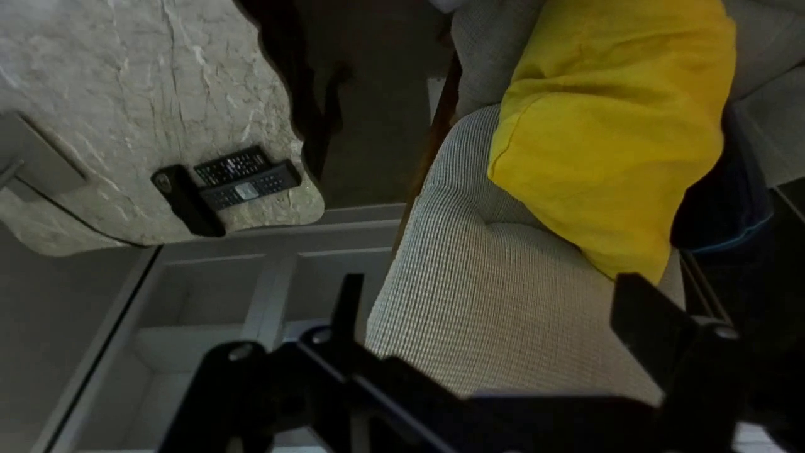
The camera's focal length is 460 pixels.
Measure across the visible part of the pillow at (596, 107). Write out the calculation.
Actual span ≈ 25.1 cm
Edges: (514, 70), (716, 162)
Span in the image = √((716 − 514)² + (162 − 70)²) = 222 px
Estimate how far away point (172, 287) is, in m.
1.432
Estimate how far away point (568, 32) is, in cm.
46.6
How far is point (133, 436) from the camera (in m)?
1.243
